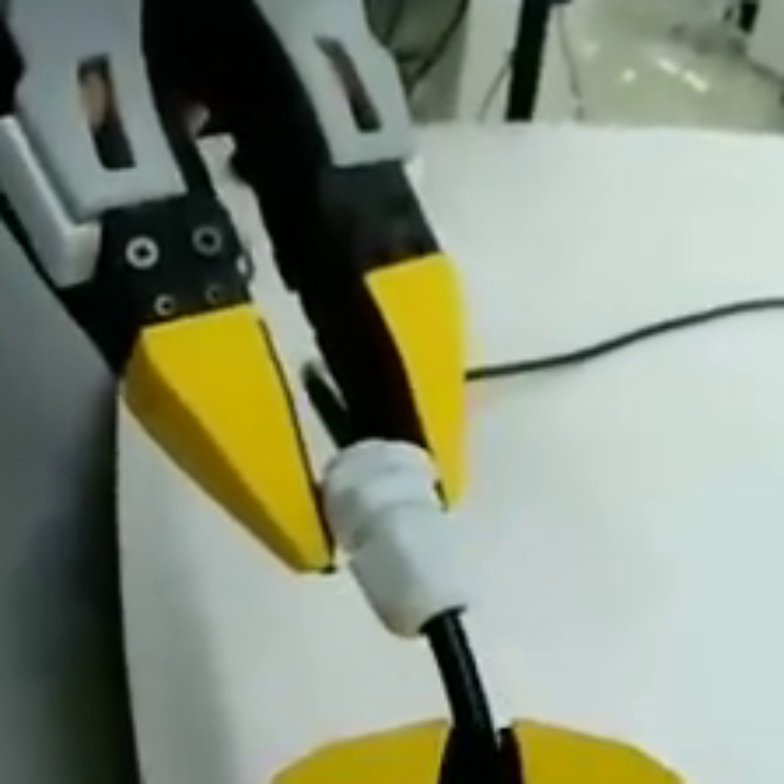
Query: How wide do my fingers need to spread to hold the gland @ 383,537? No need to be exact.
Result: Around 2 cm.
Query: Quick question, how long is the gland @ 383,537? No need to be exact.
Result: Around 3 cm.
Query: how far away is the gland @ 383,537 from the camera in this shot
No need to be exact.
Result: Around 12 cm.
